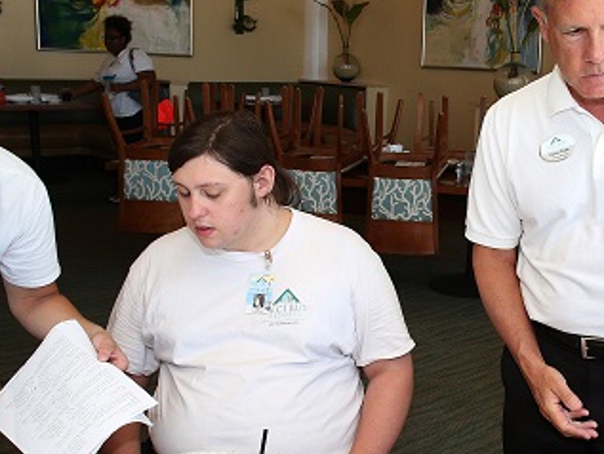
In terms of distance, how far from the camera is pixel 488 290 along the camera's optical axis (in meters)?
1.83

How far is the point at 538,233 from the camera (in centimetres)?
175

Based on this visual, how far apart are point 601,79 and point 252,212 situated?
76 centimetres

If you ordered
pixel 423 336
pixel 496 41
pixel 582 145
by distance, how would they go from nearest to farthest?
pixel 582 145
pixel 423 336
pixel 496 41

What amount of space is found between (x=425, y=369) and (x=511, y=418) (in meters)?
2.07

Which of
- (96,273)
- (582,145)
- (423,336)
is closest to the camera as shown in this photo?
(582,145)

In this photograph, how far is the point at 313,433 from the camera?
1.75m

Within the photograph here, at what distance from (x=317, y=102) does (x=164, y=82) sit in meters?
3.81

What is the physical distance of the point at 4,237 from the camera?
2034 mm

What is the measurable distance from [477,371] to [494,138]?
222cm

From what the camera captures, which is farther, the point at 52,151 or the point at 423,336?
the point at 52,151

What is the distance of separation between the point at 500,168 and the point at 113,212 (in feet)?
19.6

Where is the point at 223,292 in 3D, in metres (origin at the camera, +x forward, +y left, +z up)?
(1.80, 0.16, -0.14)

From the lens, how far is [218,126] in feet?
5.95

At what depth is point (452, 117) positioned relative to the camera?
889 cm

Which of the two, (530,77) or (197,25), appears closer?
(530,77)

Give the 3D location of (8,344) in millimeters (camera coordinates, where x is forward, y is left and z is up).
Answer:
(4207, 1342, -556)

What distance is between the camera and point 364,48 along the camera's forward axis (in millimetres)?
9688

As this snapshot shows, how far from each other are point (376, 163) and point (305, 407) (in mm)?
2941

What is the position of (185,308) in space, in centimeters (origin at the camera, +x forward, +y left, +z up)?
(182, 24, -17)

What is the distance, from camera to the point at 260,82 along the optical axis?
33.3 feet

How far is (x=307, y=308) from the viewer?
1.77 meters

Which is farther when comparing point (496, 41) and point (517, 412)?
point (496, 41)
